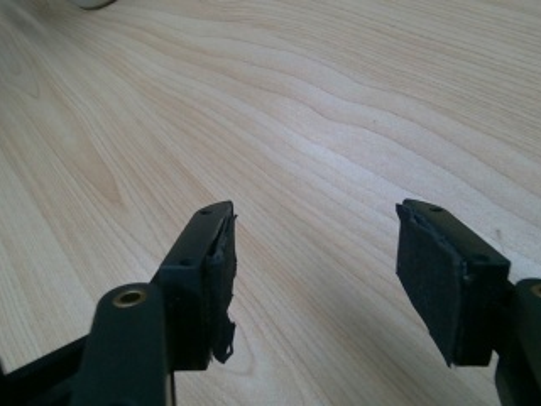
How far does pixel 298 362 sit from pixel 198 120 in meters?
0.144

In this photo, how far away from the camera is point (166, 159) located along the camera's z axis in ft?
0.688

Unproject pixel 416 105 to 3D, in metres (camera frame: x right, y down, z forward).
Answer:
(0.072, -0.048, 0.176)

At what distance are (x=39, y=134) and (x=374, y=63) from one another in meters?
0.225

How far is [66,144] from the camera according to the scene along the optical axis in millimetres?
244

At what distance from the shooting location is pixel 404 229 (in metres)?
0.093

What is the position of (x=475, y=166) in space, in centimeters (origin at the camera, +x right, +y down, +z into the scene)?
(8.8, -1.6, 15.3)

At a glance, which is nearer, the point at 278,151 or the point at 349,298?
the point at 349,298

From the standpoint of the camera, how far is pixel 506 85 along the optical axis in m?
0.167

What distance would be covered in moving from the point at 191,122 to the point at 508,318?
0.191 meters

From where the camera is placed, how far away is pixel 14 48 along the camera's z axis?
1.088 ft

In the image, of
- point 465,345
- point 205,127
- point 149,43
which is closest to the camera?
point 465,345

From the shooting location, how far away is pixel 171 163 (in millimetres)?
207

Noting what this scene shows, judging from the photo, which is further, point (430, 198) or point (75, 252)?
point (75, 252)

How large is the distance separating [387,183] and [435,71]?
0.228 feet

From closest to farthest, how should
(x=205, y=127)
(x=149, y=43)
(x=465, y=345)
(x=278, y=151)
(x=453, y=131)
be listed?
(x=465, y=345) < (x=453, y=131) < (x=278, y=151) < (x=205, y=127) < (x=149, y=43)

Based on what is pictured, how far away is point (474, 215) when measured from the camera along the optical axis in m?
0.144

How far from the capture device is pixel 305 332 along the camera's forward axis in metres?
0.143

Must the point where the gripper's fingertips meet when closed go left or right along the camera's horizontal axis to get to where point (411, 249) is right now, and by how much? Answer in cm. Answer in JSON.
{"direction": "right", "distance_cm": 2.1}

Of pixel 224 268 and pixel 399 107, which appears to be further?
pixel 399 107

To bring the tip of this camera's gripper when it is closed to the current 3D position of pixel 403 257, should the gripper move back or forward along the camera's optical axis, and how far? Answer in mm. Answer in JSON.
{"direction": "back", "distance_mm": 18}

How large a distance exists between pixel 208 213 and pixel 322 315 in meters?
0.072

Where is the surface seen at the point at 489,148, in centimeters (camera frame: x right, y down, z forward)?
(9.5, -2.4, 15.5)

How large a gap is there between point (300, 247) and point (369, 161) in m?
0.052

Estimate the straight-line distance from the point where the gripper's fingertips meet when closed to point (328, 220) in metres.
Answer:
0.052

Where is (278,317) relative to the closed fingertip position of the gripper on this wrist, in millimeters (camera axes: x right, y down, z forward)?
(-11, 40, 37)

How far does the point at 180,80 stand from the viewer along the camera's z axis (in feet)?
0.789
